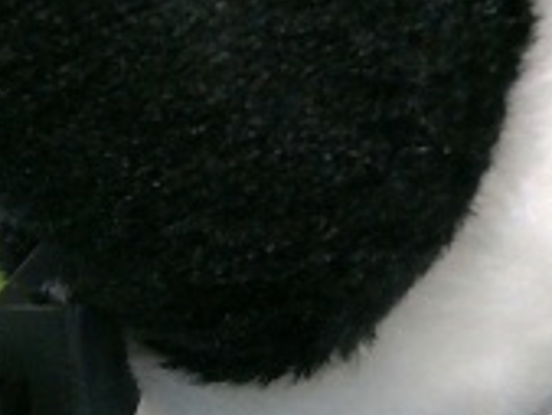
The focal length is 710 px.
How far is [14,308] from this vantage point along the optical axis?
72 millimetres

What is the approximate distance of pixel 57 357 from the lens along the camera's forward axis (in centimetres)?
7.2

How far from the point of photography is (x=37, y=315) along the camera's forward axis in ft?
0.24

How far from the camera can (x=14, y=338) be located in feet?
0.24
